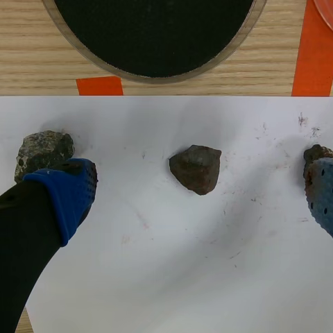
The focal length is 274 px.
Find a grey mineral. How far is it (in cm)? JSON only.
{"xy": [43, 148], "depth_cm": 11.8}
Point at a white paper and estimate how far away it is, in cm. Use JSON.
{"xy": [182, 270], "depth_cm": 17.4}
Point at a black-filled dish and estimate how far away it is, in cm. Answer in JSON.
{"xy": [155, 34], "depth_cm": 11.4}
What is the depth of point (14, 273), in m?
0.071
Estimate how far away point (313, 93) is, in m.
0.133
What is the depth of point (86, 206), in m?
0.103
